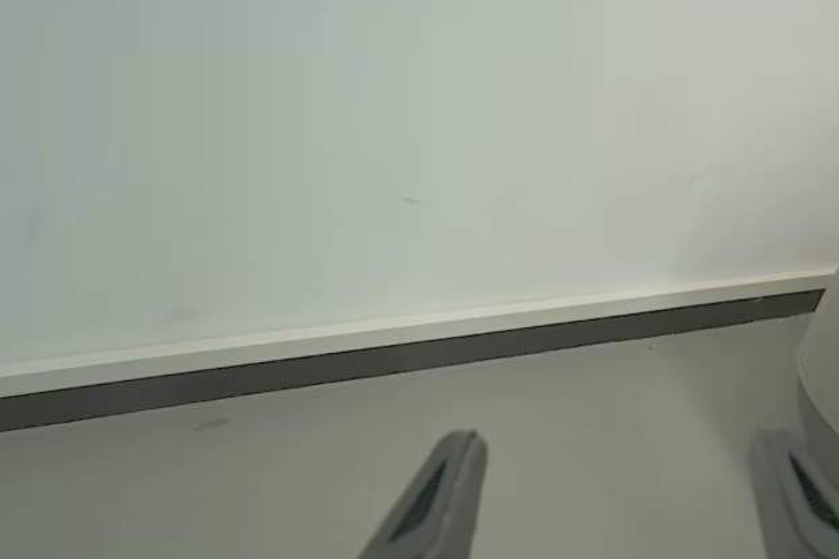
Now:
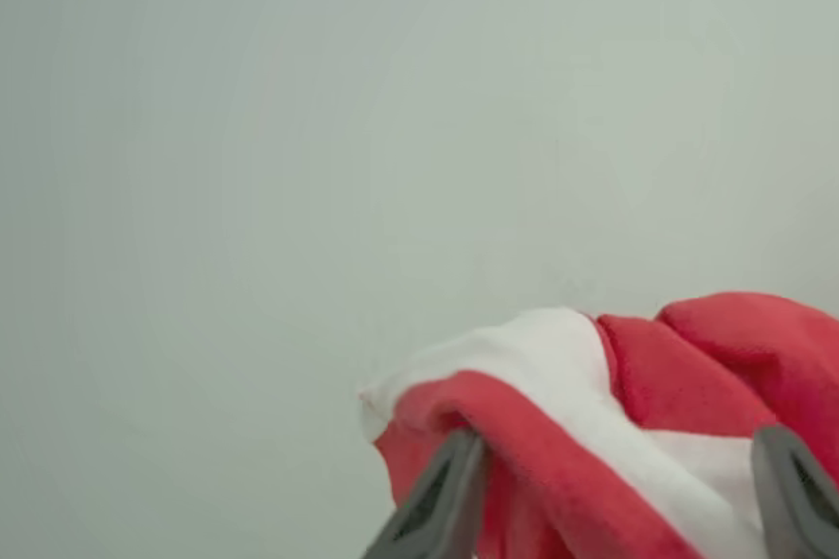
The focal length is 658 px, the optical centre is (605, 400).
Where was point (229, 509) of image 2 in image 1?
[387, 115]
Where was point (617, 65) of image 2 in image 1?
out of view
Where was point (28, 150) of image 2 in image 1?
out of view
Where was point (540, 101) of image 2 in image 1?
out of view
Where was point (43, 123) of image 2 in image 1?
out of view
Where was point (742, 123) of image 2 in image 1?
out of view
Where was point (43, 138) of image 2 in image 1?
out of view
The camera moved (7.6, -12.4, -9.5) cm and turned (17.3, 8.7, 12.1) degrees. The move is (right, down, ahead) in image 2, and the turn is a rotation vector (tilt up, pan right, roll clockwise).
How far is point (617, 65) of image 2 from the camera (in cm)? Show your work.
Same point in image 1: out of view, so can't triangulate
Depth by eye: about 69.3 cm
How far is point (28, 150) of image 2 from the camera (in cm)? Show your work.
Same point in image 1: out of view, so can't triangulate
Depth by eye: about 43.9 cm
